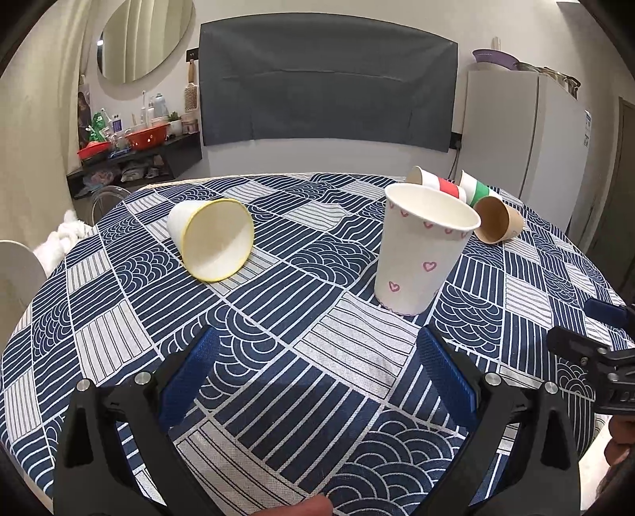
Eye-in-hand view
### The surface at (249,59): how much farther than the surface at (152,198)?
~33.7 centimetres.

### Please determine how far apart the surface at (249,59) and the yellow-rim cup at pixel (214,238) are.
~97.8 centimetres.

### Say the depth of the yellow-rim cup at pixel (214,238).
~21.3 centimetres.

### What's the depth to the surface at (138,289)?
~19.6 centimetres.

